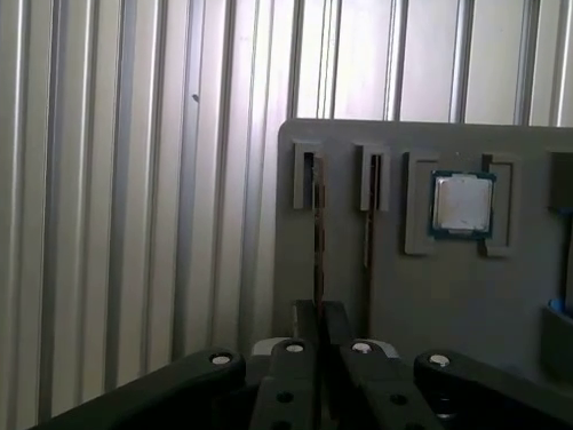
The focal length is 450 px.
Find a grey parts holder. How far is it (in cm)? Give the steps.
Position in the image: (471, 296)
Edge pixels: (277, 242), (563, 254)
Size in the image = sqrt((563 - 277)^2 + (254 - 242)^2) = 286 px
Actual size: about 16.8 cm
Distance from the camera = focal length * actual size / size in the image = 450 * 16.8 / 286 = 26.4 cm
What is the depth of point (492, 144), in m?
0.26
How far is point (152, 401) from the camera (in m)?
0.09
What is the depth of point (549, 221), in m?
0.26
